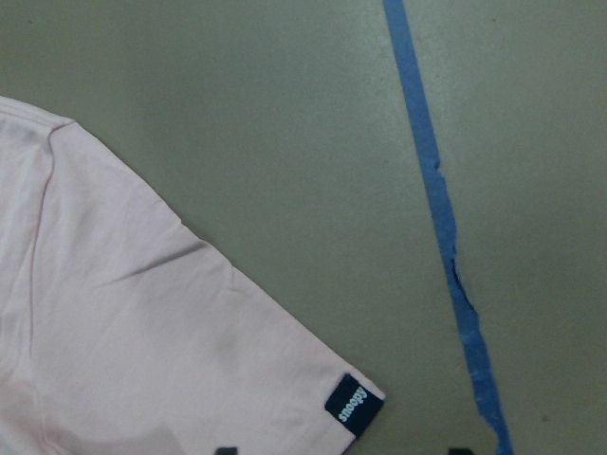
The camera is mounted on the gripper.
Taking depth into account, what's the distance between pixel (x=346, y=427) and pixel (x=258, y=176)? Use a full sentence.
Answer: The segment joining pixel (x=346, y=427) and pixel (x=258, y=176) has a length of 12.8 cm.
Estimate depth: pixel (x=558, y=143). Use a full sentence.
Answer: Pixel (x=558, y=143) lies at roughly 20.4 cm from the camera.
How far apart, point to point, are pixel (x=547, y=423) and pixel (x=243, y=153)? Use a full sentence.
Answer: The real-world distance between pixel (x=547, y=423) and pixel (x=243, y=153) is approximately 18.9 cm.
Depth reading at pixel (x=448, y=198)? Use a full sentence.
Answer: Looking through the camera, pixel (x=448, y=198) is about 20.9 cm away.
Depth to pixel (x=158, y=63), please. Use a full sentence.
Answer: From where the picture was taken, pixel (x=158, y=63) is about 25.0 cm away.
Distance of pixel (x=243, y=153) from the lens? Use a full sentence.
Answer: Pixel (x=243, y=153) lies at roughly 23.2 cm from the camera.
